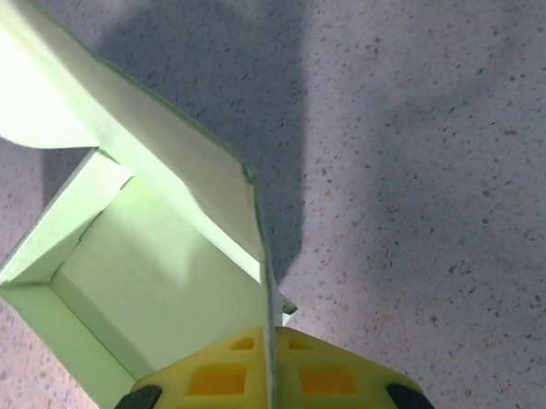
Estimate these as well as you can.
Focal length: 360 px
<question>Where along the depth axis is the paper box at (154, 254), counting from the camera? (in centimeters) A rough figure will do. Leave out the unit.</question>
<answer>22</answer>
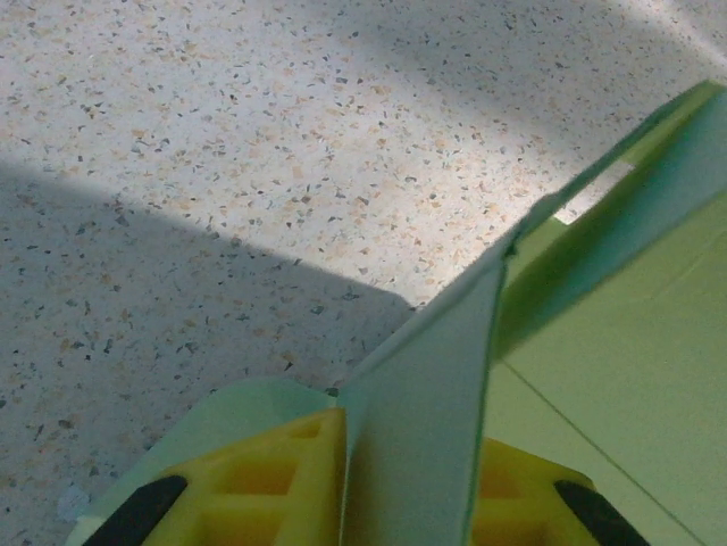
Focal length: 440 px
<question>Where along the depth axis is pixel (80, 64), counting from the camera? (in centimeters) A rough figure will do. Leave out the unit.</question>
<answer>16</answer>
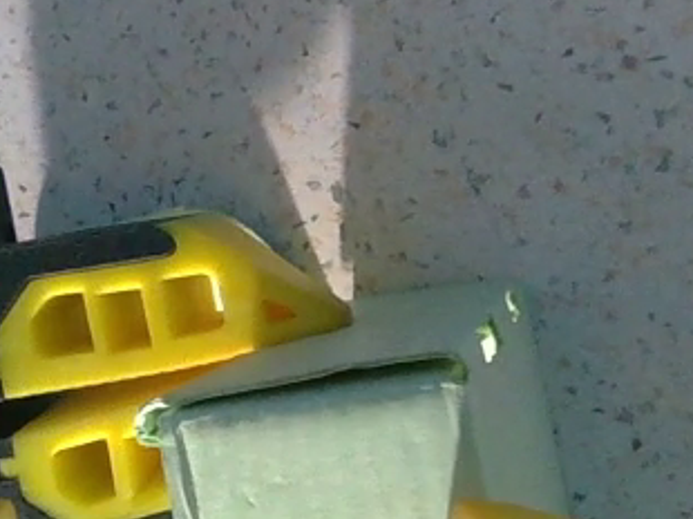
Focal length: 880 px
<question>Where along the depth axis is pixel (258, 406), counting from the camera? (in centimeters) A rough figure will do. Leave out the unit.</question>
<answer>11</answer>
